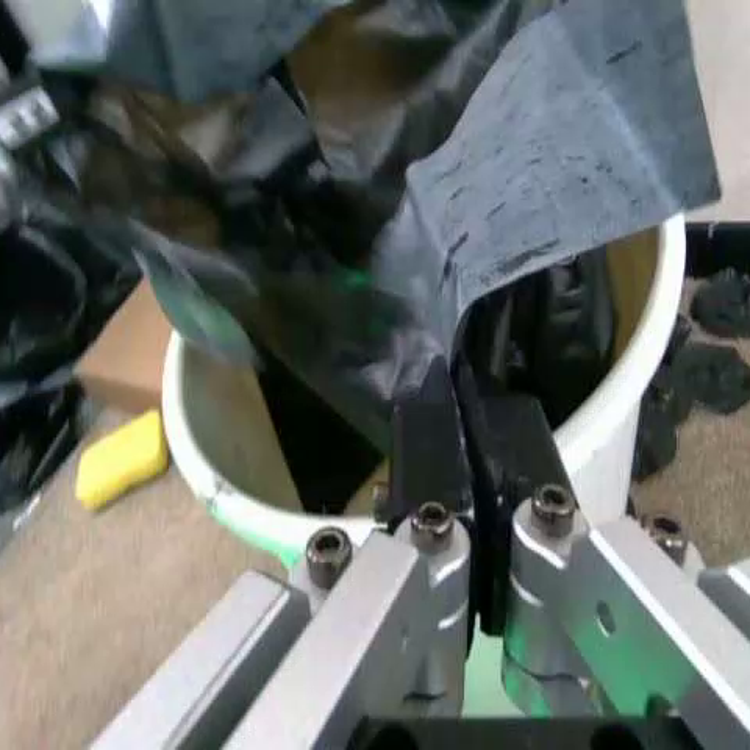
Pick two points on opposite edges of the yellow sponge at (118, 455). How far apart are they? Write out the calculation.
Real size ≈ 7.2 cm
Edges: (107, 435), (136, 485)
Apparent size = √((136 − 107)² + (485 − 435)²) = 58 px
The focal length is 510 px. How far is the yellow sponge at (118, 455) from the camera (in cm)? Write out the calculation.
Distance from the camera = focal length × real size / apparent size = 510 × 7.2 / 58 = 63.3 cm
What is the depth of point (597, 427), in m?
0.172
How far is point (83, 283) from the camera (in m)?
0.883
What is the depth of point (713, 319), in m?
0.522
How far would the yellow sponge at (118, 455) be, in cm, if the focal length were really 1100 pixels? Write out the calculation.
Distance from the camera = focal length × real size / apparent size = 1100 × 7.2 / 58 = 136.6 cm
